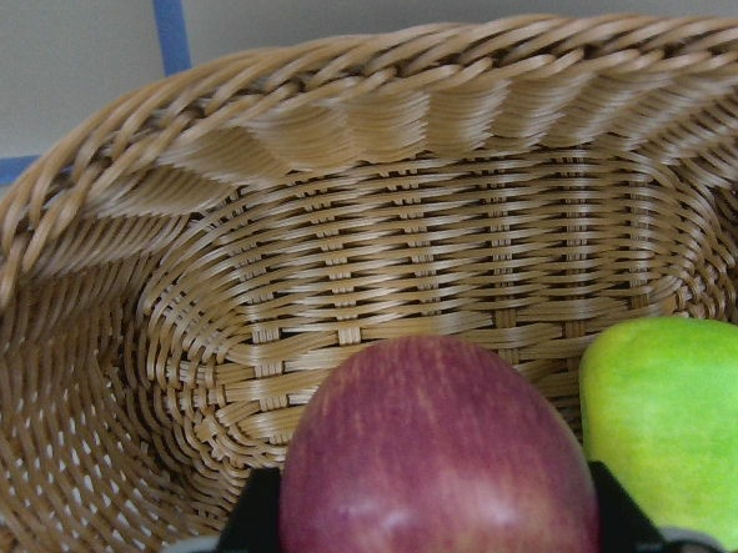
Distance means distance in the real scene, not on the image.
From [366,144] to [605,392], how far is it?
12.3 centimetres

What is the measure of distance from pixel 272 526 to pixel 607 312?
0.17 meters

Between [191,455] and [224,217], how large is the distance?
102 mm

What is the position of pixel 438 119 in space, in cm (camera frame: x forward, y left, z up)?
(19.3, -2.3, 5.2)

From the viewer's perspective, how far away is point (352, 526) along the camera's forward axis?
0.13 metres

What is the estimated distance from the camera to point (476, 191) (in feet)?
0.75

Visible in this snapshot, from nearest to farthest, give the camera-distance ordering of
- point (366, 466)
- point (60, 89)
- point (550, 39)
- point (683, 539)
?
point (683, 539) → point (366, 466) → point (550, 39) → point (60, 89)

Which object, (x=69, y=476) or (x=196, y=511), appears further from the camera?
(x=196, y=511)

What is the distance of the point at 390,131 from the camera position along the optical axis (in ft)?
0.64

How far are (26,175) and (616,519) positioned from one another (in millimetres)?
166

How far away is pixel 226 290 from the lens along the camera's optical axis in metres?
0.23

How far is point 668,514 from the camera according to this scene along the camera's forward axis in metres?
0.19

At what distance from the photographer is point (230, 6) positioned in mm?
208

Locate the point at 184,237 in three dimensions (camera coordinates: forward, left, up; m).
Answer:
(0.220, 0.069, 0.015)

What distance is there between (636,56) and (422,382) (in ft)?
0.36

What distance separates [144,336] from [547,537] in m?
0.17

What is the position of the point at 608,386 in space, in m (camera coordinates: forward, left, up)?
(0.206, -0.086, -0.039)

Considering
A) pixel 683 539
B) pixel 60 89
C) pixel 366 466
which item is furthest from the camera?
pixel 60 89

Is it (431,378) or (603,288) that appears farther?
(603,288)

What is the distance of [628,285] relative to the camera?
0.808 ft

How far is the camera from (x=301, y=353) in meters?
0.24

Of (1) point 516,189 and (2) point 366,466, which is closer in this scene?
(2) point 366,466

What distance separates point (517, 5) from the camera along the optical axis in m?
0.22
